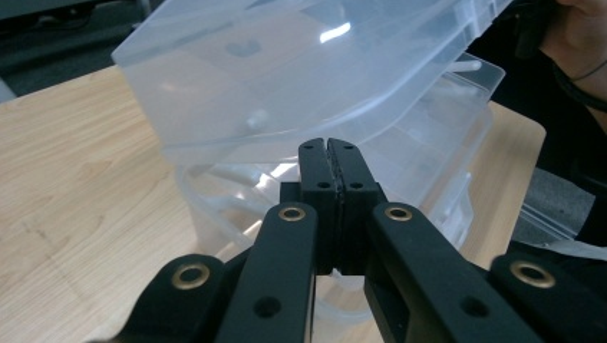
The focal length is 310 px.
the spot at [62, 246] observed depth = 29 centimeters.
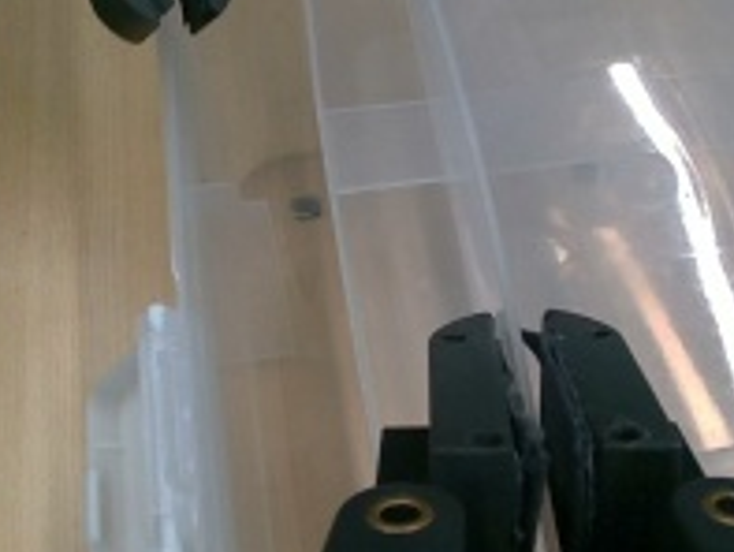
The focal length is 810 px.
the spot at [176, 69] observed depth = 23 centimeters.
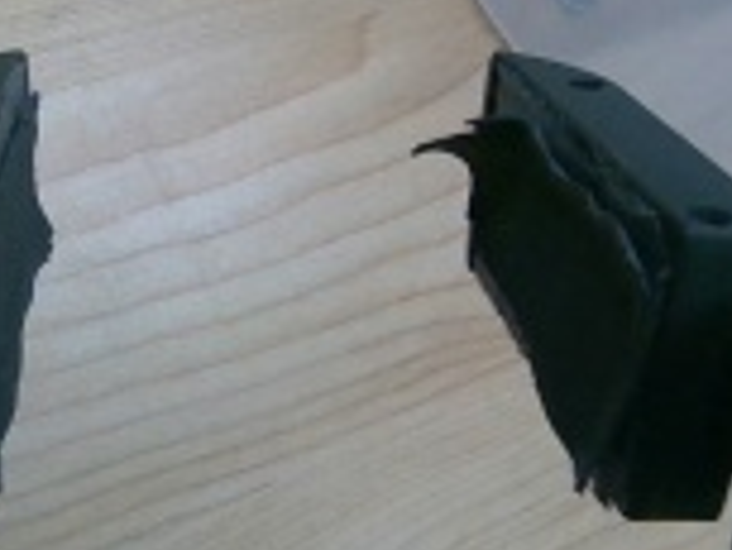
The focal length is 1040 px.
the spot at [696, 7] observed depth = 21 centimeters.
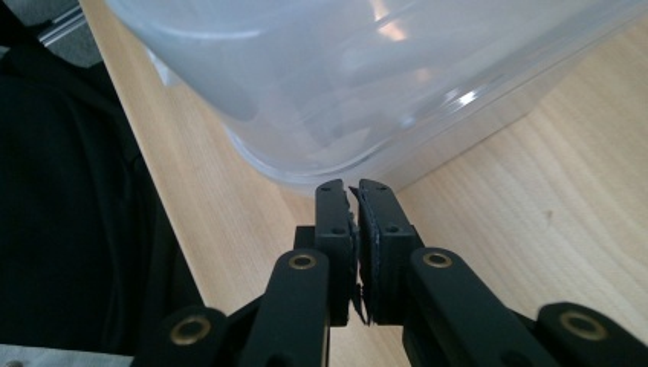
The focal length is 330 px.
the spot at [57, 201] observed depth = 24 centimeters.
